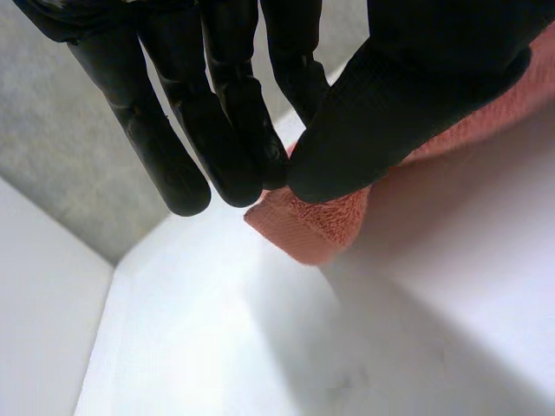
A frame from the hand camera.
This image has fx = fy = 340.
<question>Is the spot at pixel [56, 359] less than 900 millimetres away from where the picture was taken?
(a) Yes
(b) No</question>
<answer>(a) Yes</answer>
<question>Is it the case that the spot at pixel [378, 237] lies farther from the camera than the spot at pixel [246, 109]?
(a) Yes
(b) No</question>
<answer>(a) Yes</answer>
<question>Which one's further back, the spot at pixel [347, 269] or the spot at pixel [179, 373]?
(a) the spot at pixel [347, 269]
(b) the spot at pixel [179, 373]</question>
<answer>(b) the spot at pixel [179, 373]</answer>
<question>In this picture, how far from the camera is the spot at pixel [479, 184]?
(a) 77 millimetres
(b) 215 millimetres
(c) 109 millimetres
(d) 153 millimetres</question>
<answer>(b) 215 millimetres</answer>
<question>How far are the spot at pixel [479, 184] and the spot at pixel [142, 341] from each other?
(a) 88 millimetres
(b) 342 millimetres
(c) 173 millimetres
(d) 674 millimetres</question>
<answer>(b) 342 millimetres</answer>
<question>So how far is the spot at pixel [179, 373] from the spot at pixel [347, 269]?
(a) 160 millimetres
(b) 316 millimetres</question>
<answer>(a) 160 millimetres</answer>
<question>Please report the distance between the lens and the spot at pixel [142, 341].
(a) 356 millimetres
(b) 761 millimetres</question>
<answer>(a) 356 millimetres</answer>
